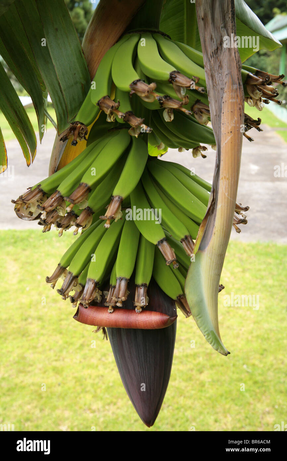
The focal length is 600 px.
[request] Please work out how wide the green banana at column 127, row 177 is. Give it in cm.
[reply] Around 2.7 cm.
